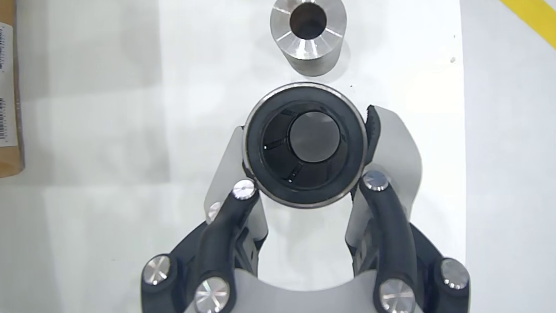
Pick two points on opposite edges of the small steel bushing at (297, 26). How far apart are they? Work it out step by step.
Actual span ≈ 3.7 cm
Edges: (270, 20), (343, 36)
Apparent span = √((343 − 270)² + (36 − 20)²) = 75 px
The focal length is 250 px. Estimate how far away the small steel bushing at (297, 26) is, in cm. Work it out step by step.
Depth = focal length × actual span ÷ apparent span = 250 × 3.7 ÷ 75 = 12.3 cm
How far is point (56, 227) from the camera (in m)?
0.190
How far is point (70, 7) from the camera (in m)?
0.184
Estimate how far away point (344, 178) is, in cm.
9.3
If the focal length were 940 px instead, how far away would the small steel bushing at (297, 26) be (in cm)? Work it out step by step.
Depth = focal length × actual span ÷ apparent span = 940 × 3.7 ÷ 75 = 46.4 cm
